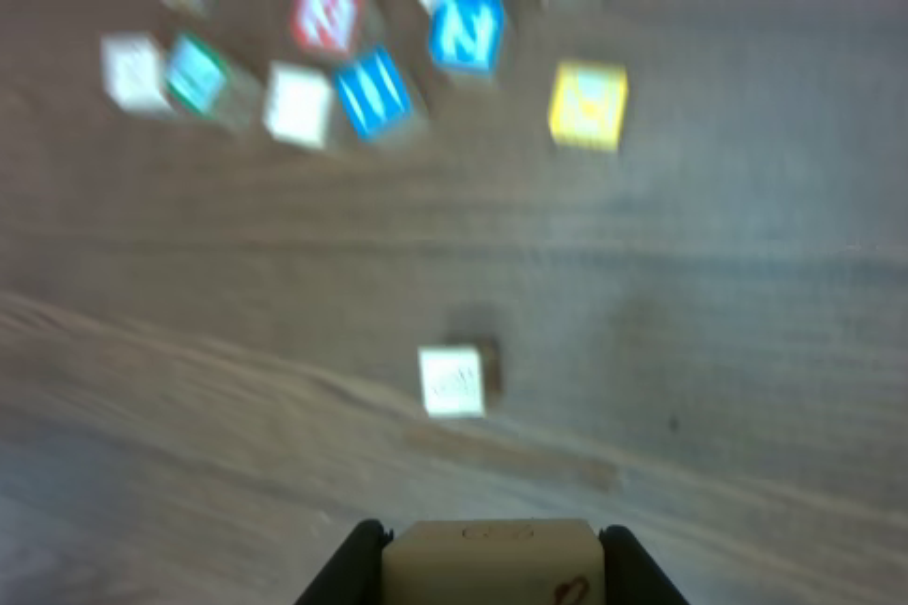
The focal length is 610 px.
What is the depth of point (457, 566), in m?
0.08
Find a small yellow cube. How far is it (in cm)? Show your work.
Location: (590, 83)
Edge pixels: (581, 145), (594, 65)
Size in pixels = √((594 − 581)² + (145 − 65)²) = 81 px
Actual size ≈ 3.4 cm
Depth = focal length × actual size ÷ size in pixels = 610 × 3.4 ÷ 81 = 25.6 cm
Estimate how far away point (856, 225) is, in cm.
27.4
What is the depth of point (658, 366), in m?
0.30
